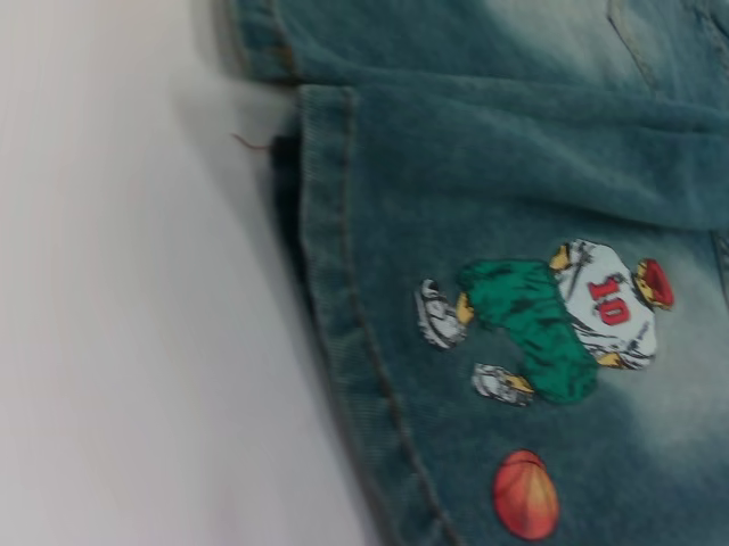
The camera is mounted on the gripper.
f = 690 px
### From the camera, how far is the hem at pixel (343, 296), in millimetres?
~204 mm

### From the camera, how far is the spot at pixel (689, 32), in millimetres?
~452 mm

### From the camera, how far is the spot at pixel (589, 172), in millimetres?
~278 mm

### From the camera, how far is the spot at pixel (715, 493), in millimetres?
~280 mm

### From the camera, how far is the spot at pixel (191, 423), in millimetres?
~168 mm

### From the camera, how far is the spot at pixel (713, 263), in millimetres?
~356 mm

